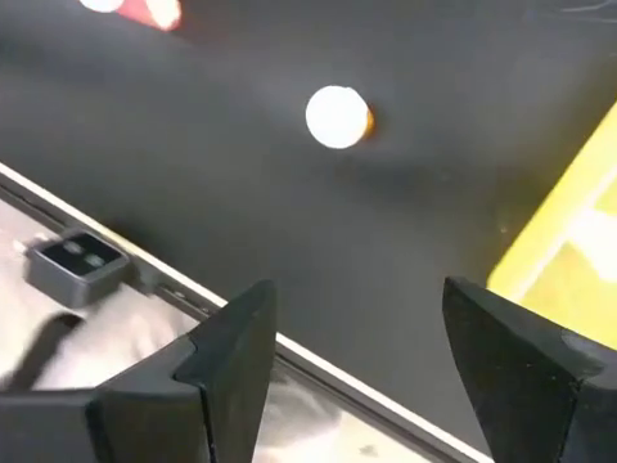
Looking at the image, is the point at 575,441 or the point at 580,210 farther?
the point at 580,210

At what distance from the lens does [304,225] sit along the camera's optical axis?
277mm

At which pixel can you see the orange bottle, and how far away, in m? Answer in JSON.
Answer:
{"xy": [337, 116], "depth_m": 0.191}

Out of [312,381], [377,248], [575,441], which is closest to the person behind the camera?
[575,441]

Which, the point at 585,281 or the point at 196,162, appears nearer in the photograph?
the point at 585,281

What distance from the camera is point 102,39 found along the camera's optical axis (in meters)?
0.28

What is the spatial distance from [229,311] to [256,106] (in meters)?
0.20

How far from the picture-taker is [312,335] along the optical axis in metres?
0.29

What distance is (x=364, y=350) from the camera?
0.937 feet

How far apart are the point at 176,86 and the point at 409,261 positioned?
0.19 m

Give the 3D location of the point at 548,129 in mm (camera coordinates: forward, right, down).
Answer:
(222, 132, -56)

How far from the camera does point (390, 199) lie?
257mm

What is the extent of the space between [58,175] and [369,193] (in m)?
0.23

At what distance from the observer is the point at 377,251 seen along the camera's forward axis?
0.27 m

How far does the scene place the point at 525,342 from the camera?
7.0cm

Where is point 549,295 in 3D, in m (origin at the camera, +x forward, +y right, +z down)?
(0.241, 0.143, 0.038)

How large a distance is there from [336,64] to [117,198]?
0.602 feet

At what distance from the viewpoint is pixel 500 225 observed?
24.2cm
